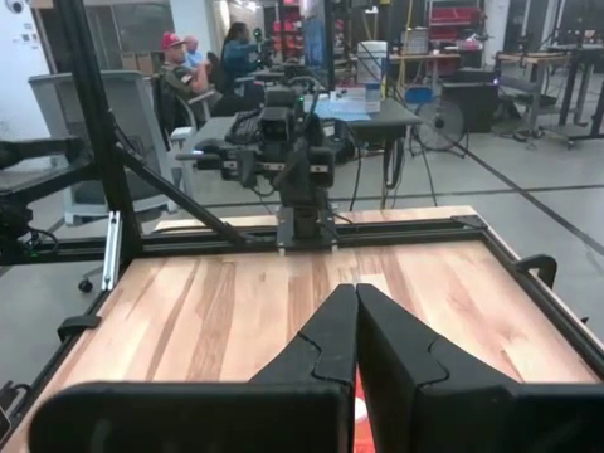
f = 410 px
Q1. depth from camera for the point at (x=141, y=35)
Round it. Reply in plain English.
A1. The distance from the camera to the point at (x=141, y=35) is 4.11 metres.

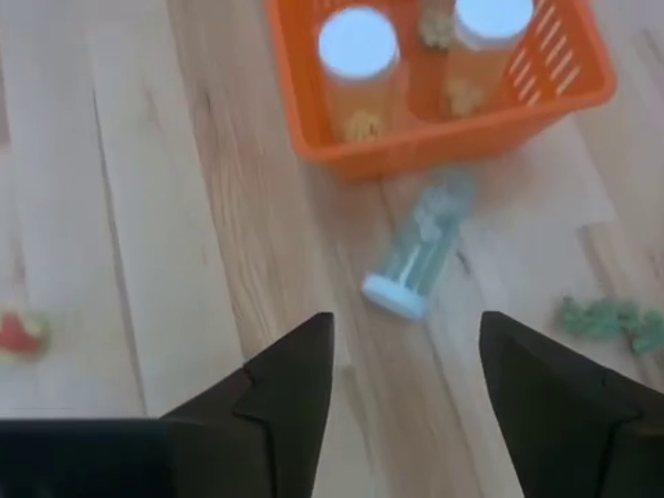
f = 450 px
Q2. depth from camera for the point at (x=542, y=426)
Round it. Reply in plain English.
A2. The distance from the camera to the point at (x=542, y=426) is 0.07 metres.

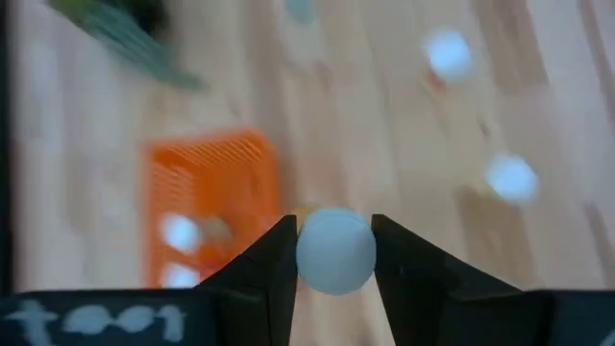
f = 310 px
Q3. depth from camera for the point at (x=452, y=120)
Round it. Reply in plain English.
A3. The distance from the camera to the point at (x=452, y=120) is 0.27 metres.

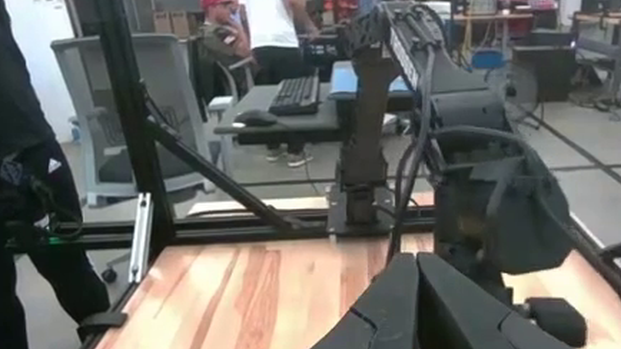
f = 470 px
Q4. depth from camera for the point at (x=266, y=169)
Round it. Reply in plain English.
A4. The distance from the camera to the point at (x=266, y=169) is 3.52 metres.

